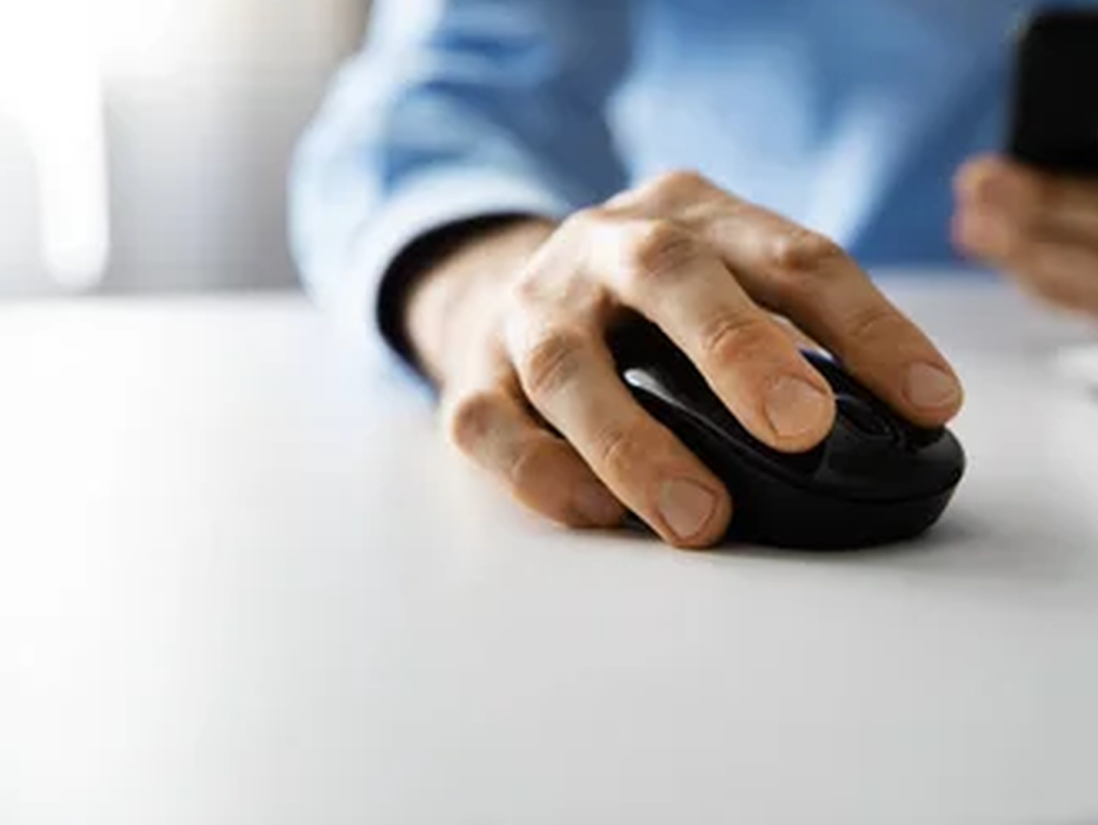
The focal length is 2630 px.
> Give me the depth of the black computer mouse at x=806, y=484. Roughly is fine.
58 centimeters
